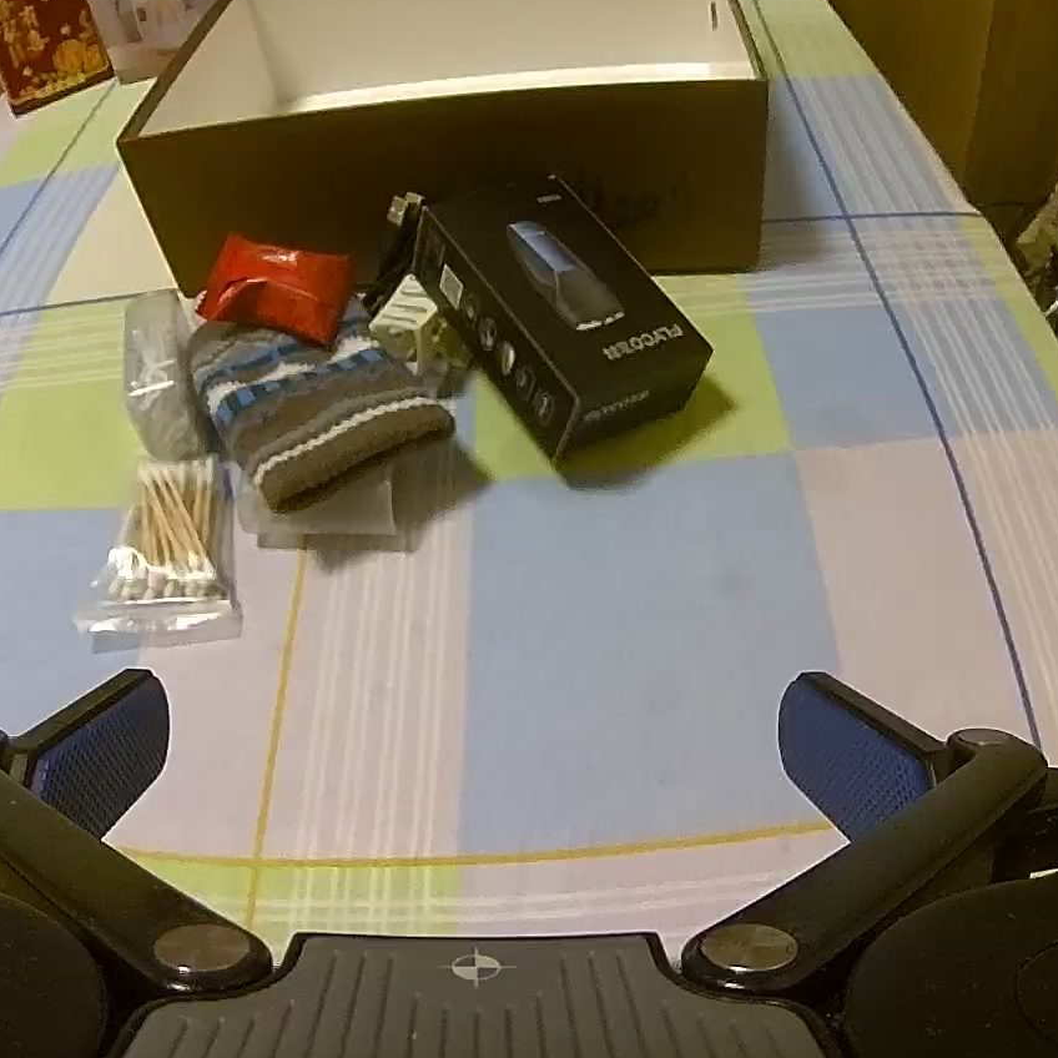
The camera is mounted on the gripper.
How much is the width of the red packet at (278, 287) in cm? Answer in a sentence. I'd say 3.9 cm.
Tell me if the black product box at (542, 292) would slide into a 14 cm opening without touching the sides. yes
Say which is nearer to the lens: the brown box at (598, 61) or the black product box at (542, 292). Answer in a sentence. The black product box is closer.
Tell me how far into the scene the red packet at (278, 287) sits, measured from the camera. (in cm) Tell me briefly. Looks like 43.2 cm.
